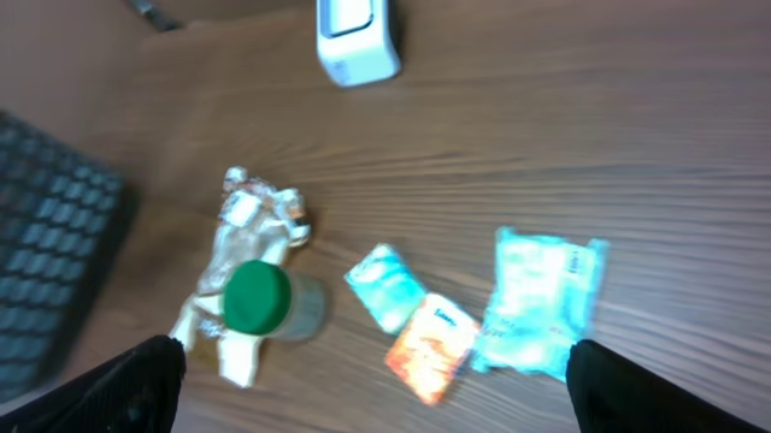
Q: Would moving the teal packet at (549, 270) leftward in the camera view bring it horizontally closer to the jar at (274, 296)?
(A) yes
(B) no
A: A
Q: To approach the jar at (274, 296) from its side facing away from the gripper, should you come in from the right or left, in the camera's view?
(A) left
(B) right
A: A
Q: Taking leftward in the camera view as positive, is the sideways position of the teal packet at (549, 270) minus that of the gripper positive or negative?
(A) positive
(B) negative
A: B
